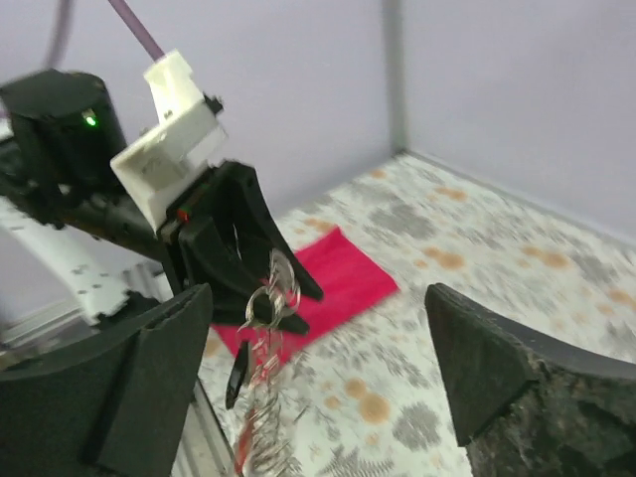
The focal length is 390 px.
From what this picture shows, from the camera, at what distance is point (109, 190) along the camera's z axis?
272mm

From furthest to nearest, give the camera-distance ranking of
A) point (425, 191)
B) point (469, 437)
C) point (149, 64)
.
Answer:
point (425, 191)
point (149, 64)
point (469, 437)

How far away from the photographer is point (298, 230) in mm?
860

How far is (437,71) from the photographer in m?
0.88

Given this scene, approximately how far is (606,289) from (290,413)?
0.52m

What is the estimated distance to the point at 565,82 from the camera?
65.6cm

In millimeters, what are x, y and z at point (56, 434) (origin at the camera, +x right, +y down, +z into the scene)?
(-44, 32, 64)

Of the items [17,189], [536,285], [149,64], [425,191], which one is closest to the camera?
[17,189]

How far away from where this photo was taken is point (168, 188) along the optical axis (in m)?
0.23

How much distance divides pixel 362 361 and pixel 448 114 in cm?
63.0

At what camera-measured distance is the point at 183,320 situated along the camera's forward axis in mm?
118

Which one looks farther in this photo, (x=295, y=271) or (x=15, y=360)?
(x=15, y=360)

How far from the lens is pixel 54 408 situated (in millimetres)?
63

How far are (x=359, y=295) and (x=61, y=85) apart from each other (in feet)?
1.67

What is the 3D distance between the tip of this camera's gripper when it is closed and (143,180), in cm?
13.0

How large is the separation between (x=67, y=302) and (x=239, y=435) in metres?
0.52

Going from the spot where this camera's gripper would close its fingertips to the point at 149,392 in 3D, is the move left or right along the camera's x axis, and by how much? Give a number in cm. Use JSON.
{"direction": "left", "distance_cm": 4.2}

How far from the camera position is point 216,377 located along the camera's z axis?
595 mm

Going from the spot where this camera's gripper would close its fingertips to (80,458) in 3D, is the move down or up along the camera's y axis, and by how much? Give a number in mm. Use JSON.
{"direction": "down", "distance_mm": 22}

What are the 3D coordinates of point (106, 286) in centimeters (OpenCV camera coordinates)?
(-29.2, 5.9, 52.5)

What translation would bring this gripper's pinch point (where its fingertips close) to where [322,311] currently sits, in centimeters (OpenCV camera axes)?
(0.2, 9.4, 48.9)

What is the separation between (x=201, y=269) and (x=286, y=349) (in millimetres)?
375

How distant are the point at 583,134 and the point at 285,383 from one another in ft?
2.14

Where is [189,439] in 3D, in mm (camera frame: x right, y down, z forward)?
(-180, 268, 524)

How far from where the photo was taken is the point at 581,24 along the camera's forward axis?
23.58 inches

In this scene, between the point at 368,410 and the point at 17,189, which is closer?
the point at 17,189

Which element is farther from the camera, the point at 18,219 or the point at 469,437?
the point at 18,219
